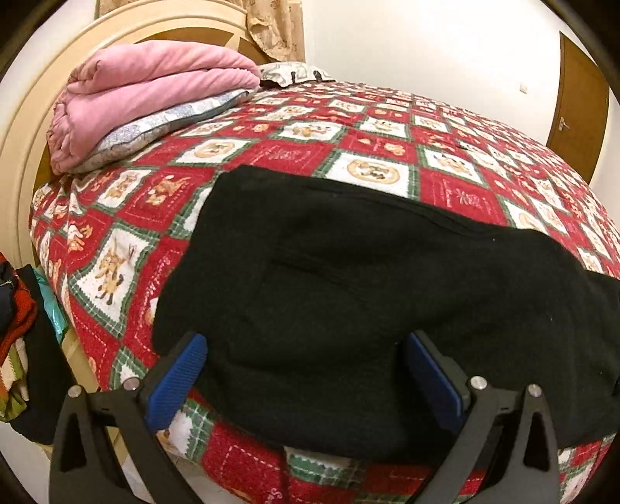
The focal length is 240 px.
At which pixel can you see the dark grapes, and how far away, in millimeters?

Not in frame.

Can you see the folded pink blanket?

Yes.

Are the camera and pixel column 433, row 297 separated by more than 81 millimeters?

Yes.

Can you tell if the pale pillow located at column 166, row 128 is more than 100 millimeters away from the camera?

Yes.

